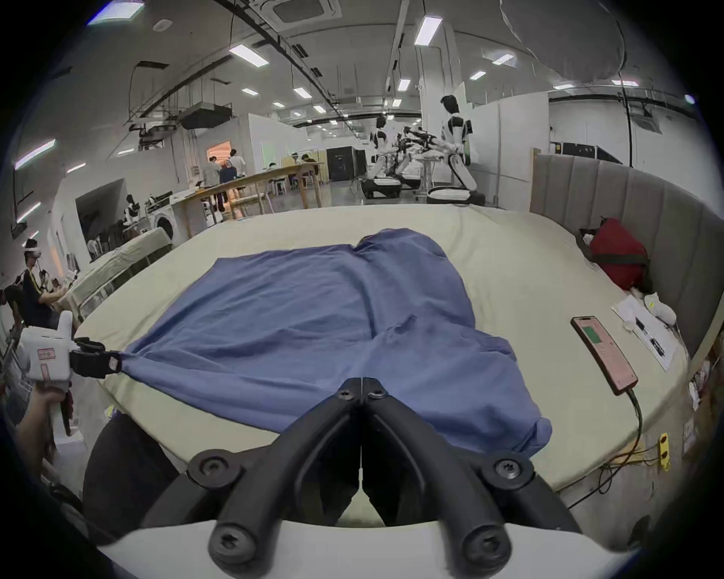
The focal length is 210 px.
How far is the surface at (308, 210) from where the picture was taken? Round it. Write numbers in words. one hundred eight centimetres
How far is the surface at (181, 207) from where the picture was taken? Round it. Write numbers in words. one hundred eighty-four centimetres
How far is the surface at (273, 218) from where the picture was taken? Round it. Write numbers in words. one hundred four centimetres
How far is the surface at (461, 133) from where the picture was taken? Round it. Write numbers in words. one hundred seventy-five centimetres
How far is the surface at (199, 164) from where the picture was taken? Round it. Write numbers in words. five hundred twenty-nine centimetres
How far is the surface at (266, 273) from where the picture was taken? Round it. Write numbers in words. forty-five centimetres
